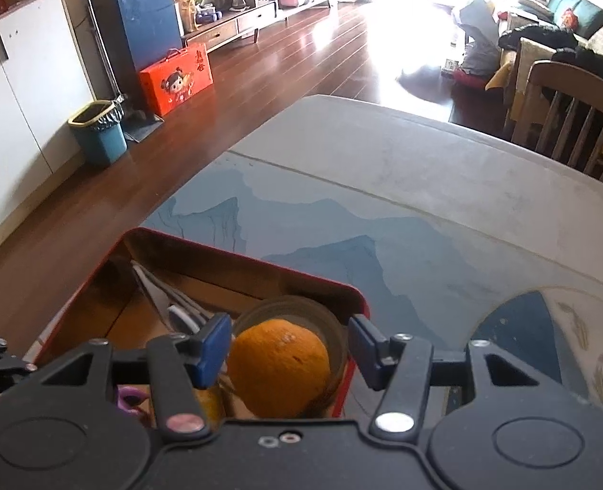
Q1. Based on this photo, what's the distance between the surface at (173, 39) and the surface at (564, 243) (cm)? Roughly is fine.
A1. 228

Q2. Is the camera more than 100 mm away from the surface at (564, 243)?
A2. yes

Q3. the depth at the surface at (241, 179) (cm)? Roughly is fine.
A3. 37

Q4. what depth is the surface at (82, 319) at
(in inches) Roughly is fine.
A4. 8

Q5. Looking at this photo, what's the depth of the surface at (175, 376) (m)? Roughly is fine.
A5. 0.07

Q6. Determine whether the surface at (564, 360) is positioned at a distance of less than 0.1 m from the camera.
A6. no

